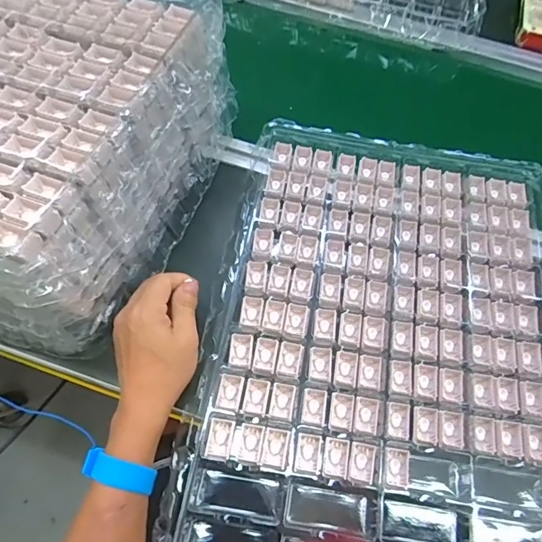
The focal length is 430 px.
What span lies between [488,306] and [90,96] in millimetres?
431

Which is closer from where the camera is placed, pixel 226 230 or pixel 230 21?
pixel 226 230

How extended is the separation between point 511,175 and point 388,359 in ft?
0.969

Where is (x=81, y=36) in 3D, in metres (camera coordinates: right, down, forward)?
(-0.182, -0.224, 0.459)

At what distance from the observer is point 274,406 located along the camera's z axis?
39.9 centimetres

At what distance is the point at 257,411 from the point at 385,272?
206mm

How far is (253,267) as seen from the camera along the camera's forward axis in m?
0.472

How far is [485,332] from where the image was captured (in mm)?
436

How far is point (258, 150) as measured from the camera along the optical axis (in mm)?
558

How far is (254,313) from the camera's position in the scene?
1.461 feet

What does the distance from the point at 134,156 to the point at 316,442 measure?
1.009 ft

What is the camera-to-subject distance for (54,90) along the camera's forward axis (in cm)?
41.5

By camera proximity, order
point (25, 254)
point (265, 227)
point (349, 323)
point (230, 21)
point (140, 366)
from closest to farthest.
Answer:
point (25, 254) → point (140, 366) → point (349, 323) → point (265, 227) → point (230, 21)

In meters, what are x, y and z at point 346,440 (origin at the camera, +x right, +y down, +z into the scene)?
(0.069, 0.154, 0.375)

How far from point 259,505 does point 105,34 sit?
1.534ft

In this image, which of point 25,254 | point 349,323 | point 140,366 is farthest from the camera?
point 349,323

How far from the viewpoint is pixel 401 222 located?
0.501 metres

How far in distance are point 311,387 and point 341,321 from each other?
79 millimetres

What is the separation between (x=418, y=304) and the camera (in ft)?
1.493

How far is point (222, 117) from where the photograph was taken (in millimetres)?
545

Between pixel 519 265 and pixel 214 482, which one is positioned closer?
pixel 214 482

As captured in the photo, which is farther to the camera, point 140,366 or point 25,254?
point 140,366

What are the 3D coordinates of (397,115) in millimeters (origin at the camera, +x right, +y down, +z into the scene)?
(234, -282, 828)
